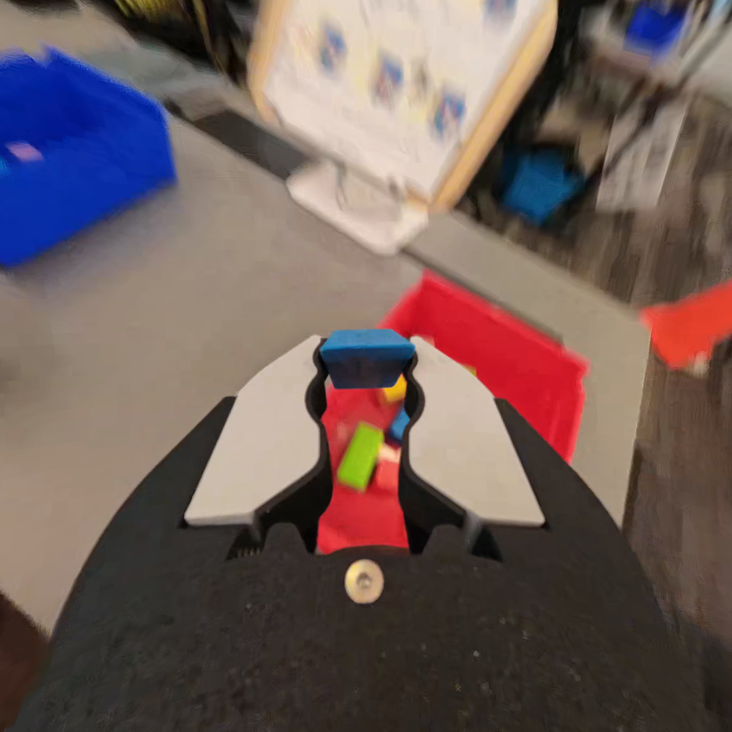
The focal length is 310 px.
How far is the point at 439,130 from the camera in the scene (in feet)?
1.219

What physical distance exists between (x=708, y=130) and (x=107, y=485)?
566.1cm

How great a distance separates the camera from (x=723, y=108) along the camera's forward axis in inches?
152.62

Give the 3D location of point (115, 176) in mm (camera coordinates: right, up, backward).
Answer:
(-341, 257, -428)

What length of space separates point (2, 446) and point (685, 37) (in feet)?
12.152

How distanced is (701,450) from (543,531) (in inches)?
72.17

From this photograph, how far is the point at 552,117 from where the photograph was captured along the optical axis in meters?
2.791

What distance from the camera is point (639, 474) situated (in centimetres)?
117.9

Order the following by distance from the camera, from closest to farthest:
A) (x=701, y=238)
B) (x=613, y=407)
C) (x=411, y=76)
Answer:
1. (x=411, y=76)
2. (x=613, y=407)
3. (x=701, y=238)

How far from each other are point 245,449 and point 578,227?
8.101ft

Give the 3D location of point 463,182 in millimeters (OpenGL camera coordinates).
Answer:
(120, 224, -381)

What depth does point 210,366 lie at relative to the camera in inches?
14.68

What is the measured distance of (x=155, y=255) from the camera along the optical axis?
436 millimetres

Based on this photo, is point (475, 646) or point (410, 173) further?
point (410, 173)

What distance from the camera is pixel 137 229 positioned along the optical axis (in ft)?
1.487

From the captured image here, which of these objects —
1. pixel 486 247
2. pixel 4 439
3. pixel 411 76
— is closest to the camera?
pixel 4 439

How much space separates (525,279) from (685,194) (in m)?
3.194

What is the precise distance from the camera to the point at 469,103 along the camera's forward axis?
35.3 centimetres

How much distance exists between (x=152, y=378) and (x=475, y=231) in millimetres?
580

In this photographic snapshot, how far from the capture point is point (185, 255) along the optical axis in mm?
446

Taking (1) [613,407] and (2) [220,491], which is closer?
(2) [220,491]

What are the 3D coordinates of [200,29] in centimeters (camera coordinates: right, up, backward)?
(-59.0, 120.4, -112.0)

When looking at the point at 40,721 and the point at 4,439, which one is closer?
the point at 40,721
